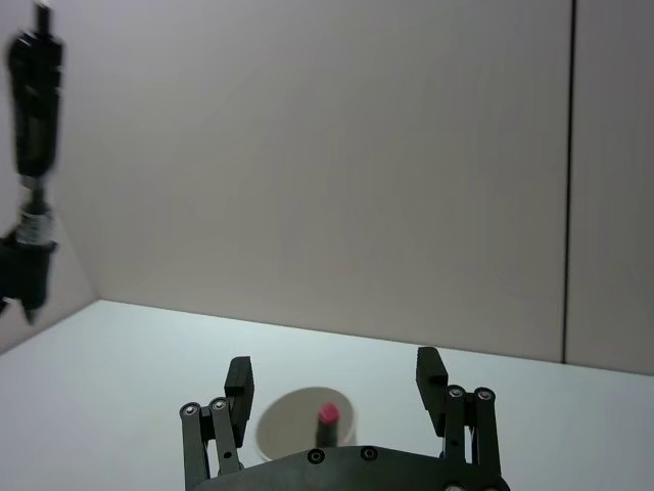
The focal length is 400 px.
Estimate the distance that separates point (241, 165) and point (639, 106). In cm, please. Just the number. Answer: 44.3
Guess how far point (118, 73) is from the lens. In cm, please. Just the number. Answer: 56.1
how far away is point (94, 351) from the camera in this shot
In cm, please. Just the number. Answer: 66.7
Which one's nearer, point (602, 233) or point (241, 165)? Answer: point (602, 233)
